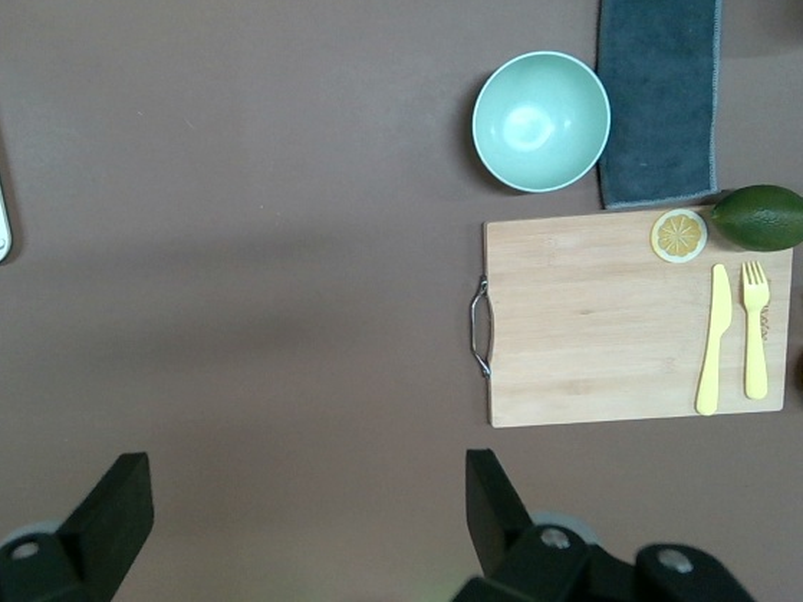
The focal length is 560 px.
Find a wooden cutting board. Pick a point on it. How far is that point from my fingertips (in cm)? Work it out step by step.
Where the fingertips would meet: pixel (310, 461), depth ≈ 16.4 cm
Wooden cutting board: pixel (599, 322), depth ≈ 60.8 cm
Forward = object depth - fingertip depth = 60.8 - 16.4 = 44.4 cm
Right of the fingertips ≈ 28.8 cm
Down from the fingertips ≈ 1.0 cm
Straight-line distance = sqrt(forward^2 + right^2 + down^2) = sqrt(44.4^2 + 28.8^2 + 1.0^2) = 52.9 cm
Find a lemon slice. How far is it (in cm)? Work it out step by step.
Position in the image: (680, 232)
Edge pixels: (651, 235), (707, 235)
Size in the image = 707 - 651 = 56 px
Physical size ≈ 5.9 cm
Distance from the camera = focal length * physical size / size in the image = 560 * 5.9 / 56 = 59.0 cm
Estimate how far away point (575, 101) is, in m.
0.554
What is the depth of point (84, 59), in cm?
58.0
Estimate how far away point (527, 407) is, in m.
0.627
